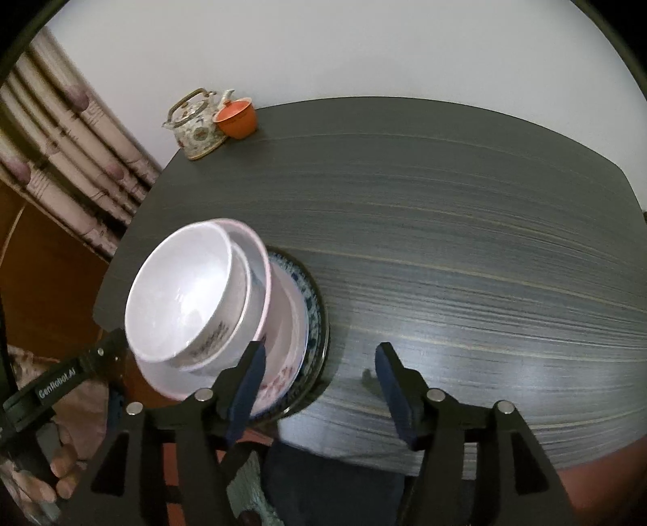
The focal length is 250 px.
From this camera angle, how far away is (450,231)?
9.61 inches

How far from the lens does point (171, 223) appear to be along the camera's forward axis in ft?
1.250

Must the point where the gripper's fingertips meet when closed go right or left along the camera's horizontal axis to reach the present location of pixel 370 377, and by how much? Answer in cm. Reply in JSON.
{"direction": "right", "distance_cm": 4.7}

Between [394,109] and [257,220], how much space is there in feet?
1.094

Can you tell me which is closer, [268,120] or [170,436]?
[170,436]

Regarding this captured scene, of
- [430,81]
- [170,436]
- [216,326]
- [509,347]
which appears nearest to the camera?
[170,436]

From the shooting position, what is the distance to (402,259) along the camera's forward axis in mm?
245

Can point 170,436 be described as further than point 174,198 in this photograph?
No

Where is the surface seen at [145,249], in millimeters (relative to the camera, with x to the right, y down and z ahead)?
(-309, -47, 373)

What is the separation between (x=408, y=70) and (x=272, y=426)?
0.605m

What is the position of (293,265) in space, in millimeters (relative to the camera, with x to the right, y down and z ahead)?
(-22, -9, 241)

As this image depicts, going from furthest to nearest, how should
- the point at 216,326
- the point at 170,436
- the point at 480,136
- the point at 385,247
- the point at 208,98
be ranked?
the point at 208,98, the point at 480,136, the point at 385,247, the point at 216,326, the point at 170,436

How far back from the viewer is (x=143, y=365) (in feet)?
0.523

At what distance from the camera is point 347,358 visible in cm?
21.7

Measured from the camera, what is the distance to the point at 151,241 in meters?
0.376

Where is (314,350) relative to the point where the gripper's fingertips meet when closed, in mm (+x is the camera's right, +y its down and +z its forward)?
(-2, 27, 73)

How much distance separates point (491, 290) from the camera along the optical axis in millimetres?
204

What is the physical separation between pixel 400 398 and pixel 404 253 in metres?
0.192

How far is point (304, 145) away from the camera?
0.375m

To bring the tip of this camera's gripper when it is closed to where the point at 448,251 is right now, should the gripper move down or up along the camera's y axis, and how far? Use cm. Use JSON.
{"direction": "up", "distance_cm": 6.1}

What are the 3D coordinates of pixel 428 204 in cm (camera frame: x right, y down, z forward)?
(13.3, -8.3, 26.6)

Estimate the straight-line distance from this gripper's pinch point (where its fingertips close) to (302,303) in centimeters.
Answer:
9.7

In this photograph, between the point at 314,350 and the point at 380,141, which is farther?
the point at 380,141

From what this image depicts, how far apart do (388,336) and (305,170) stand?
25.9cm

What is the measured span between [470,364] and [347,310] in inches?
5.13

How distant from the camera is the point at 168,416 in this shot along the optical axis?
67 millimetres

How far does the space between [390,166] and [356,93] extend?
0.267 m
